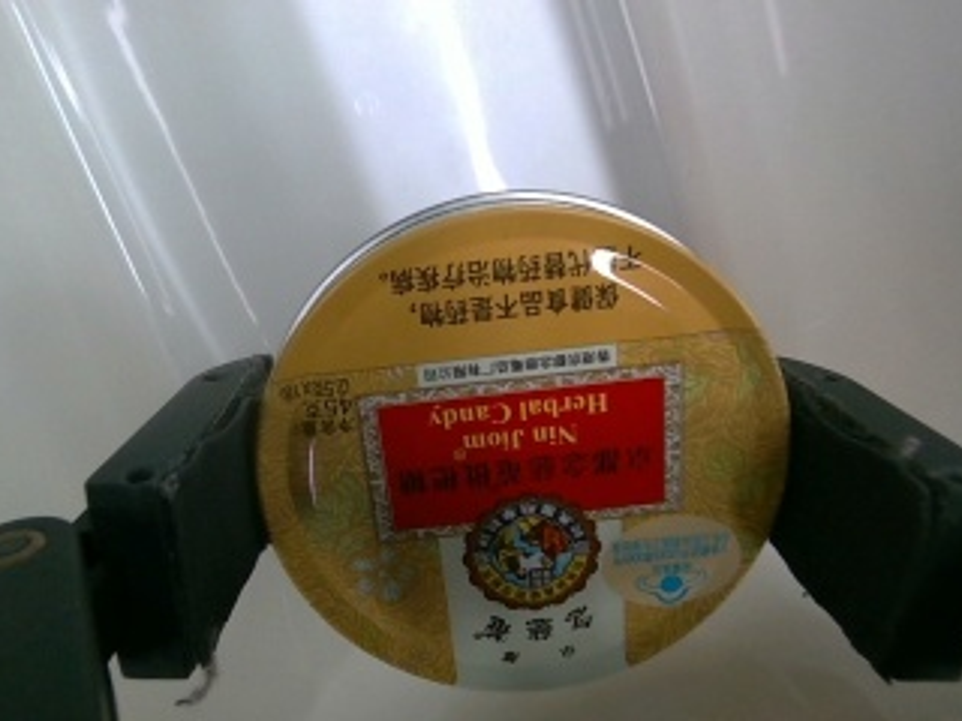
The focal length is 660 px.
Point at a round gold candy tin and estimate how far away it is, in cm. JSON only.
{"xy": [524, 419], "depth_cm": 8.1}
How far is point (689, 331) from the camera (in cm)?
7.9
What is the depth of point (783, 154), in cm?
18.6
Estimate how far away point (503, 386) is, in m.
0.08
